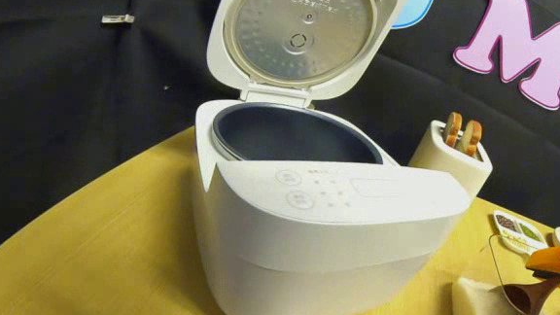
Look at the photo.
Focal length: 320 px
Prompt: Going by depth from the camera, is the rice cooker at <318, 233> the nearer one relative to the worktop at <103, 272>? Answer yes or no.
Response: Yes.

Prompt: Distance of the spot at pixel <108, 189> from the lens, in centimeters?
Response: Roughly 41.6 cm.

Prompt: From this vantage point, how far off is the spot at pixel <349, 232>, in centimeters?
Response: It's roughly 18.4 cm from the lens.

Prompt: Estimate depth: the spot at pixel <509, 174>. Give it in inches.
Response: 26.1 in from the camera.

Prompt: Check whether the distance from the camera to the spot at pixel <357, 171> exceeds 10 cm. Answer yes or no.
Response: Yes.

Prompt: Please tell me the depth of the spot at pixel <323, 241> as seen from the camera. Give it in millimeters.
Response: 183 mm from the camera.

